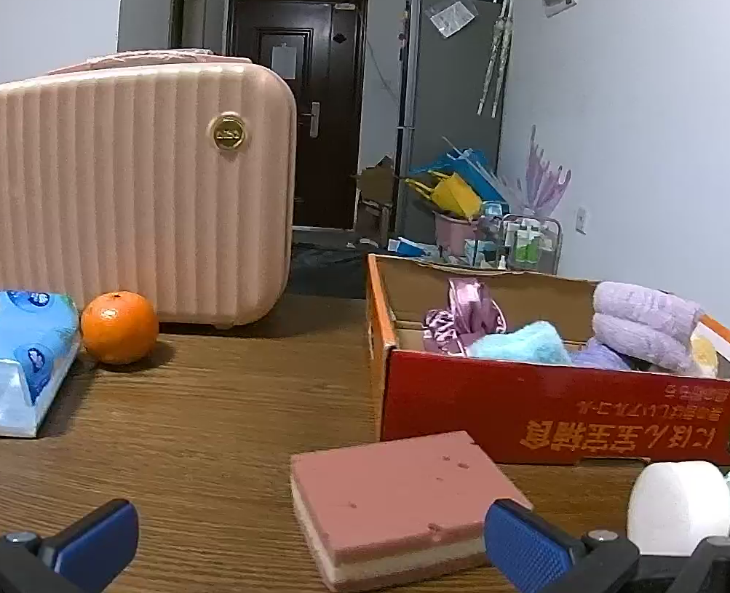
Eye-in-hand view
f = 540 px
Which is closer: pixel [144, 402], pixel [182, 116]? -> pixel [144, 402]
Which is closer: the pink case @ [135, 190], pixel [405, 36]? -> the pink case @ [135, 190]
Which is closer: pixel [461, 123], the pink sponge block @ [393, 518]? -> the pink sponge block @ [393, 518]
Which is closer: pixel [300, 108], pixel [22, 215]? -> pixel [22, 215]
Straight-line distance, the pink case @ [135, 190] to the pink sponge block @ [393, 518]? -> approximately 34.6 cm
